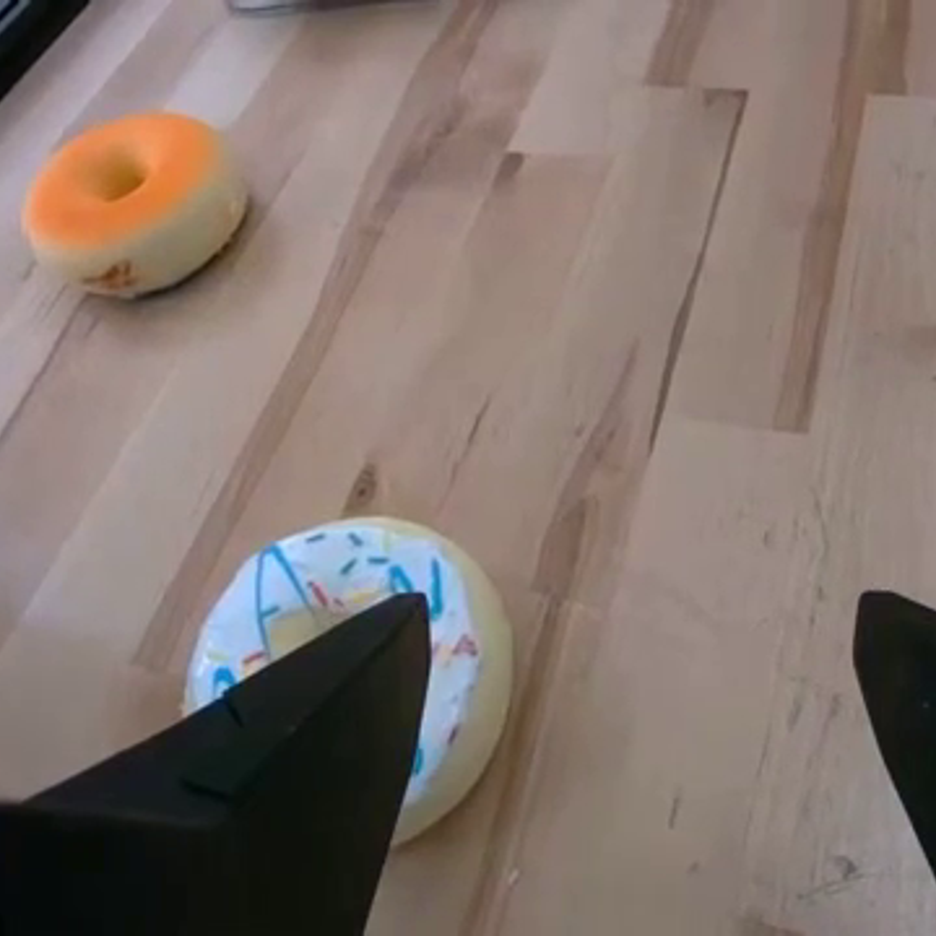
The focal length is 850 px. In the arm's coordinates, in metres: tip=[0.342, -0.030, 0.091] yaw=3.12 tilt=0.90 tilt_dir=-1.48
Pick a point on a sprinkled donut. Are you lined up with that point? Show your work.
Sprinkled donut: pixel (448, 625)
Spot straight below the gripper: (677, 785)
Gap right in the image ≈ -0.051 m
Gap up in the image ≈ 0.032 m
Image right, in the arm's axes = (cos(yaw), sin(yaw)) = (cos(3.12), sin(3.12)) = (-1.000, 0.022)
Image up, in the arm's axes = (-sin(yaw), cos(yaw)) = (-0.022, -1.000)
Move = gap right × image right + gap up × image up = -0.051 × (-1.000, 0.022) + 0.032 × (-0.022, -1.000) = (0.050, -0.033) m
Target = tip + move = (0.342, -0.030) + (0.050, -0.033) = (0.392, -0.063) m
Distance to move = √(0.050² + (-0.033)²) = 0.060 m
Lined up (within 0.02 m)? 0.060 ≥ 0.02, so no
